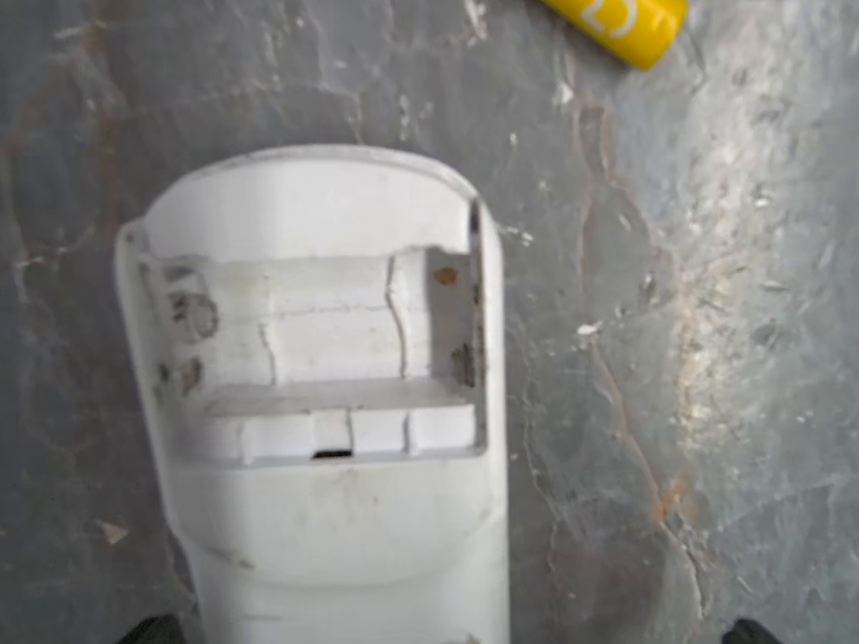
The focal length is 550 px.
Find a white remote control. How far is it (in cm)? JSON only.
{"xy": [341, 514], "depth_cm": 8.6}
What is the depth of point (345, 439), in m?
0.086
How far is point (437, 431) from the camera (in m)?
0.085
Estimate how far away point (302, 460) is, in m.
0.086
